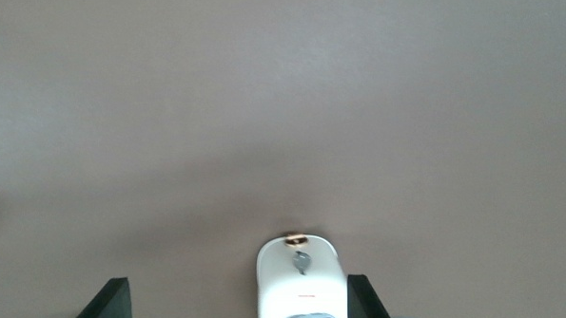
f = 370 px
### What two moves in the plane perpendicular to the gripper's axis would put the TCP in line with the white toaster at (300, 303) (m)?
To line the gripper up with the white toaster at (300, 303) in its own frame, it should move 0.060 metres to the right and 0.177 metres down.

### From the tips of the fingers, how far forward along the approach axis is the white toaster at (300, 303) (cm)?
Close to 29.4 centimetres.

